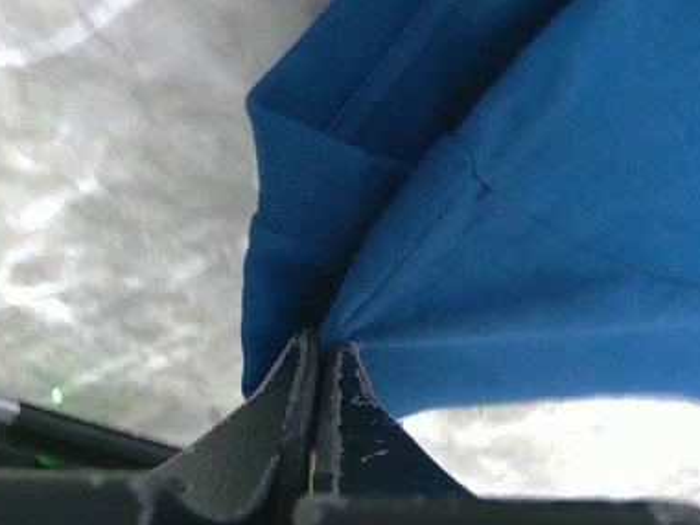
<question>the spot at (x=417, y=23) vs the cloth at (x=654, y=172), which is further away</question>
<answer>the cloth at (x=654, y=172)</answer>
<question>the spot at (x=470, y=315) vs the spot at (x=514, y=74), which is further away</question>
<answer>the spot at (x=470, y=315)</answer>
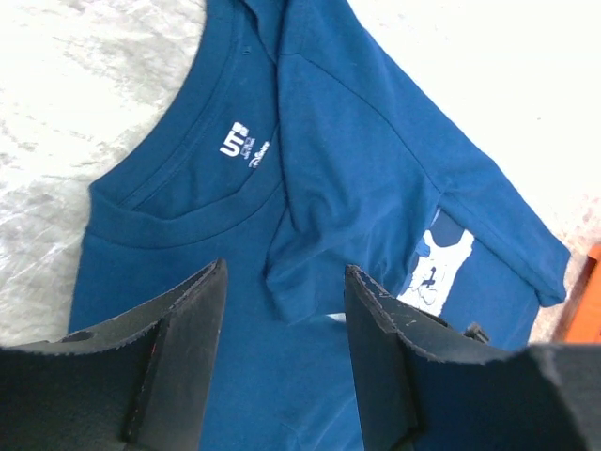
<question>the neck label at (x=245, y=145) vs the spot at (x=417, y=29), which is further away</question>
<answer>the spot at (x=417, y=29)</answer>
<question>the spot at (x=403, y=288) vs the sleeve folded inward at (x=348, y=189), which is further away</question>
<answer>the spot at (x=403, y=288)</answer>
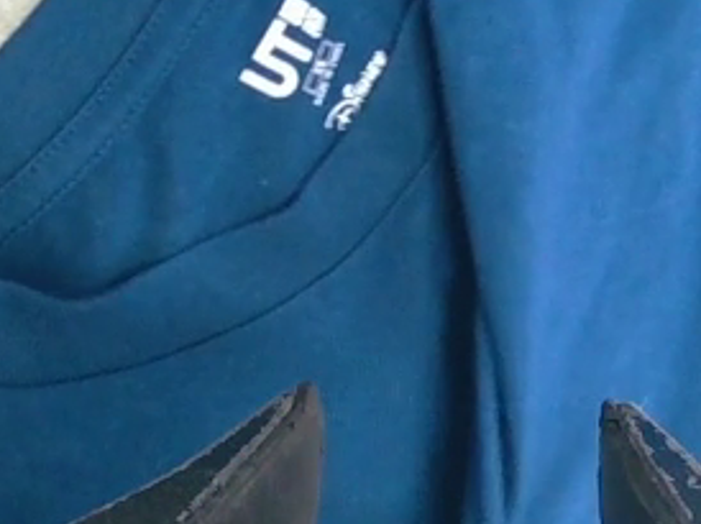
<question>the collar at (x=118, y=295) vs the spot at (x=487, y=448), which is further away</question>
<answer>the spot at (x=487, y=448)</answer>
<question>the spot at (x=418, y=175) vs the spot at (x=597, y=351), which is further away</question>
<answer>the spot at (x=597, y=351)</answer>
